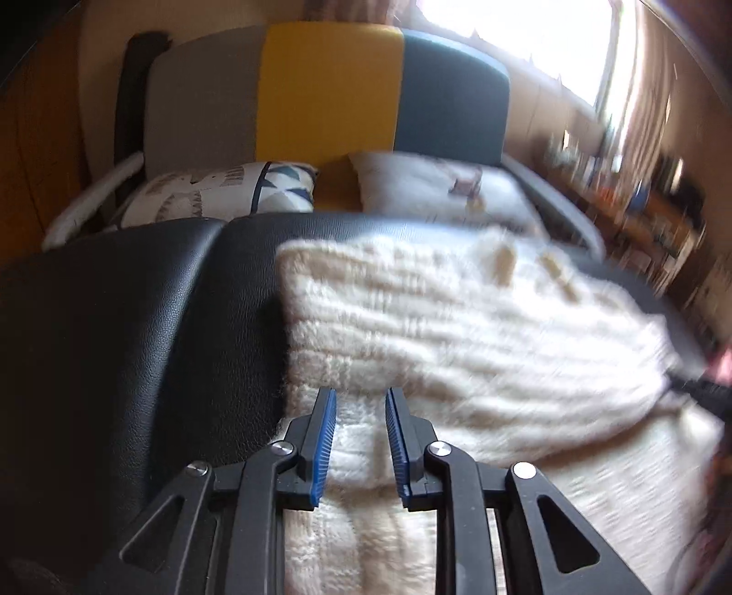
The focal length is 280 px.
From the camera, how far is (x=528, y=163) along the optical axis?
0.96 m

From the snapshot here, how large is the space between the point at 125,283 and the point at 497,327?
30.5 centimetres

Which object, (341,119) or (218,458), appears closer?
(218,458)

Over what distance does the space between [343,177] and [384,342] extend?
68.8 centimetres

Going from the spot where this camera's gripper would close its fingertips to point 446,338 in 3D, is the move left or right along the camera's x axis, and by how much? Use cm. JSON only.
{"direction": "right", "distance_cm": 5.0}

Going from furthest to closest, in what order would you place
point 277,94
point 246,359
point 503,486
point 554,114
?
point 554,114 > point 277,94 > point 246,359 > point 503,486

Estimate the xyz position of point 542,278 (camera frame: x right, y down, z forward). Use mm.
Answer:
(188, -39, 243)

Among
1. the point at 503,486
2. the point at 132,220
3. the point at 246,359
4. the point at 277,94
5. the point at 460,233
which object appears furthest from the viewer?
the point at 277,94

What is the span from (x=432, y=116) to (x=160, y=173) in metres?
0.79

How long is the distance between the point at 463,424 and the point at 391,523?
0.194 ft

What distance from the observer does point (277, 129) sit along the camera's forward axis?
0.59 m

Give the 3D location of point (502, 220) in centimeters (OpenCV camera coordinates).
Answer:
(34.4, -23.0, 58.4)

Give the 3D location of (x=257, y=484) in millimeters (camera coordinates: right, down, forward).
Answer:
(-26, 44, 61)

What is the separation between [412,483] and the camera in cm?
7.0

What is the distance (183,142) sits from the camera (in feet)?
1.80

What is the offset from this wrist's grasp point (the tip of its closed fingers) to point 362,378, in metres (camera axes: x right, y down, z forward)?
(0.002, -0.005, 0.004)

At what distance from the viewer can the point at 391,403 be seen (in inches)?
4.23

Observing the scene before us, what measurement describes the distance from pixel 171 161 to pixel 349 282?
77.6 centimetres

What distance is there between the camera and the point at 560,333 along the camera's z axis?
0.596ft

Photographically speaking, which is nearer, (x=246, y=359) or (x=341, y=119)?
(x=246, y=359)

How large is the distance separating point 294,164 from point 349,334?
1.943 ft

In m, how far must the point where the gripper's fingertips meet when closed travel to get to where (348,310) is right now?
0.05

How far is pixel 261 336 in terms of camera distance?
6.86 inches

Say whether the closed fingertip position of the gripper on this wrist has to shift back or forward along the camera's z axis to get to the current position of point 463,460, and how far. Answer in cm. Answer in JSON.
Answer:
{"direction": "back", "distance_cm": 5.9}

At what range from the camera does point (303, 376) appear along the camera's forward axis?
133 mm

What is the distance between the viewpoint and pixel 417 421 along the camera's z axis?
97 mm

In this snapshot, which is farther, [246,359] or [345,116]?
[345,116]
